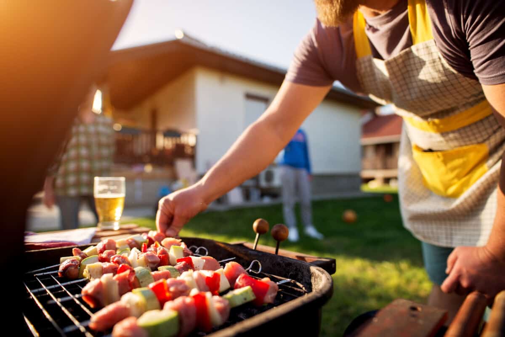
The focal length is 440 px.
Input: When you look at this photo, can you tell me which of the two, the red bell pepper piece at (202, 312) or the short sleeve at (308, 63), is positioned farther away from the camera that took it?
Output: the short sleeve
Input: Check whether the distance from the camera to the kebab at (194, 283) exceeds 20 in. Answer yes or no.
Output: yes
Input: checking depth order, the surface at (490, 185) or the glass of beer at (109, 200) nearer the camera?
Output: the surface at (490, 185)
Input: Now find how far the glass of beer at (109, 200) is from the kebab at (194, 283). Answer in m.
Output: approx. 0.607 m
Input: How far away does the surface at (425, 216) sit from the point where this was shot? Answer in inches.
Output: approx. 47.1 in
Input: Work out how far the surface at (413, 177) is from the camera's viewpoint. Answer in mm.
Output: approx. 1245 mm
